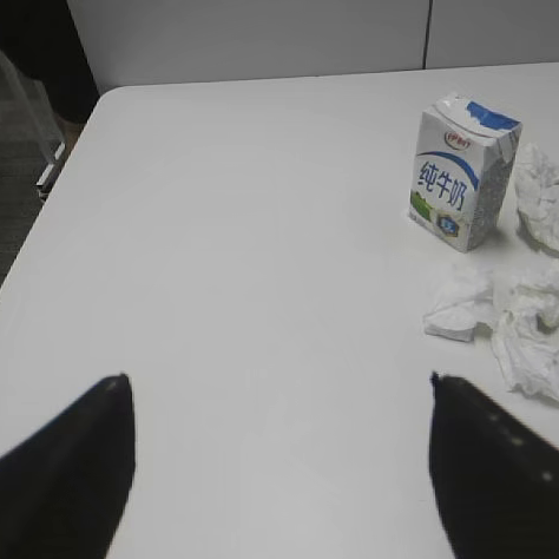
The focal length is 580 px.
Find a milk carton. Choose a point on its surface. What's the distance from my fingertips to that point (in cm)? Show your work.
Where the fingertips would meet: pixel (277, 416), depth: about 12.0 cm
Milk carton: pixel (461, 176), depth: about 45.0 cm
Forward = object depth - fingertip depth = 45.0 - 12.0 = 33.0 cm
Right of the fingertips: about 14.8 cm
Down from the fingertips: about -9.9 cm
Total distance = sqrt(forward^2 + right^2 + down^2) = sqrt(33.0^2 + 14.8^2 + (-9.9)^2) = 37.5 cm
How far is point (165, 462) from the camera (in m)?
0.382
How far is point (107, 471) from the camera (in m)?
0.104
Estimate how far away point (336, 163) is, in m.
0.573
